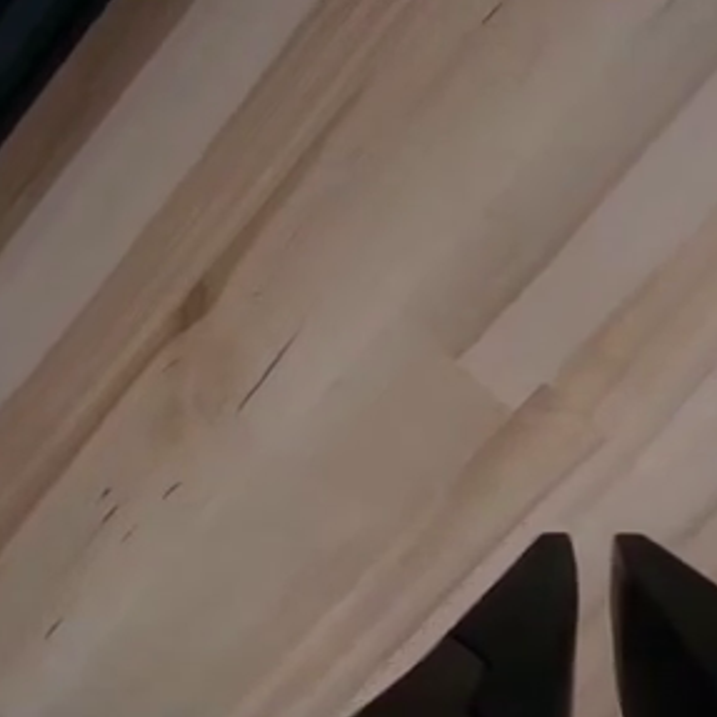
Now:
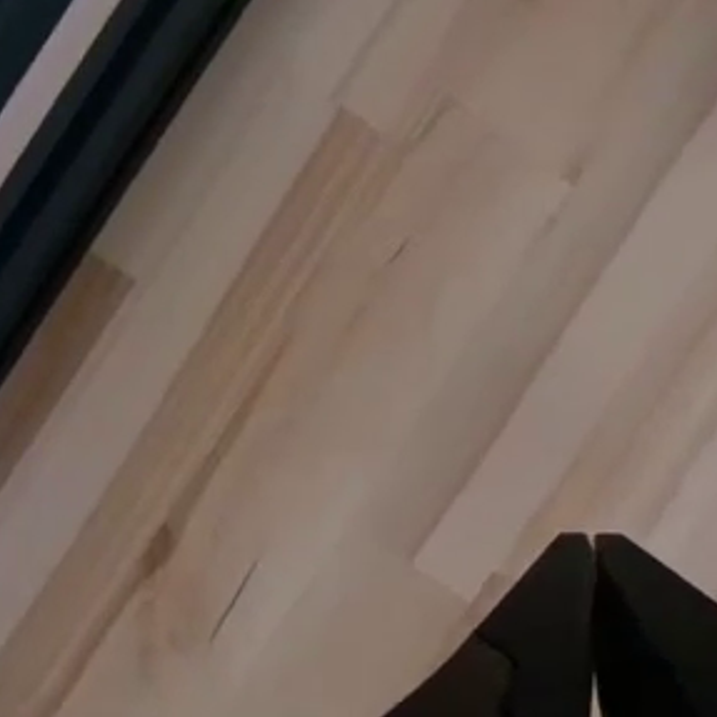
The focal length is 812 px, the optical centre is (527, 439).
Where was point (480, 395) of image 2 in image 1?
[558, 191]
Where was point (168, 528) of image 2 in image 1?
[206, 284]
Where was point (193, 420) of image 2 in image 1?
[245, 170]
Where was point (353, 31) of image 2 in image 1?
out of view
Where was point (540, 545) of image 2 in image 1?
[595, 364]
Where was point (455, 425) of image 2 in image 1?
[526, 220]
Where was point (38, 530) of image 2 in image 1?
[68, 266]
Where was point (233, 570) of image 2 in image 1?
[270, 340]
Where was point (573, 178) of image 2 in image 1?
out of view
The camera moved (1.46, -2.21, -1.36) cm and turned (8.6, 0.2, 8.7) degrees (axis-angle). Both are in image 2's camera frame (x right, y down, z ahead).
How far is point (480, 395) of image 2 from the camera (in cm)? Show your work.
Same point in image 1: (558, 191)
Lens distortion: small
Corrected for the turn = (558, 191) rotated by (-8.6, -0.2, -8.7) degrees = (527, 317)
Parallax in y = 317 - 395 = -78 px
Pixels from centre = 317 - 439 = -122 px
Depth = (focal length * move down - pixels from centre * move ahead) / parallax = (812 * (-2.21) - (-122) * (-1.36)) / (-78) = (-1794.52 - 165.92) / (-78) = -1960.44 / (-78) = 25.1 cm
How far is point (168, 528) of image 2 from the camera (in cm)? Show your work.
Same point in image 1: (206, 284)
Lens distortion: small
Corrected for the turn = (206, 284) rotated by (-8.6, -0.2, -8.7) degrees = (196, 457)
Parallax in y = 457 - 528 = -71 px
Pixels from centre = 457 - 439 = 18 px
Depth = (focal length * move down - pixels from centre * move ahead) / parallax = (812 * (-2.21) - 18 * (-1.36)) / (-71) = (-1794.52 - (-24.48)) / (-71) = -1770.04 / (-71) = 24.9 cm
